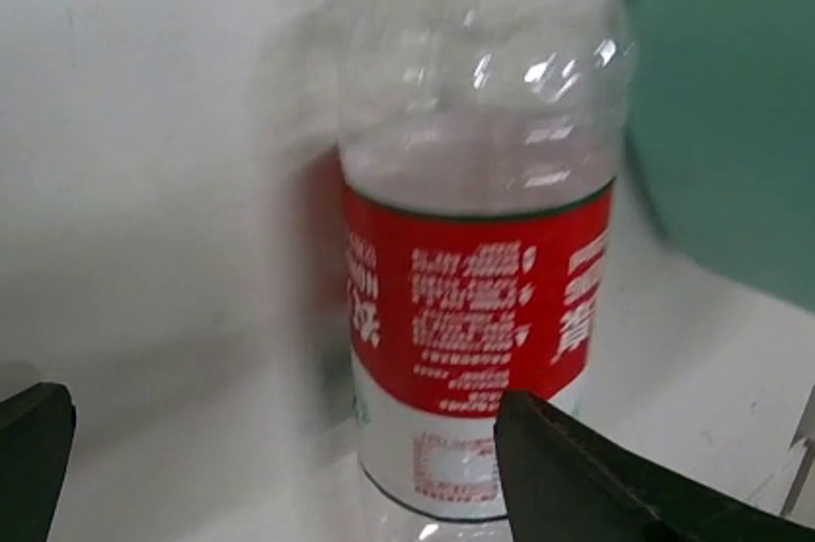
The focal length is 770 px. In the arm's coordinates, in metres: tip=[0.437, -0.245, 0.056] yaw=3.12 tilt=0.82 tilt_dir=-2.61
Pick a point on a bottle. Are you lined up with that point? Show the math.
Bottle: at (484, 84)
Going straight down, the gripper lands at: (162, 325)
Gap right in the picture ~ 0.051 m
Gap up in the picture ~ 0.054 m
Picture right, in the arm's axes = (cos(yaw), sin(yaw)) = (cos(3.12), sin(3.12)) = (-1.000, 0.022)
Picture up, in the arm's axes = (-sin(yaw), cos(yaw)) = (-0.022, -1.000)
Move = gap right * picture right + gap up * picture up = 0.051 * (-1.000, 0.022) + 0.054 * (-0.022, -1.000) = (-0.052, -0.053) m
New position = tip + move = (0.437, -0.245) + (-0.052, -0.053) = (0.385, -0.298) m
Length of the move = sqrt((-0.052)**2 + (-0.053)**2) = 0.074 m
Lined up (within 0.02 m)? 0.074 >= 0.02, so no
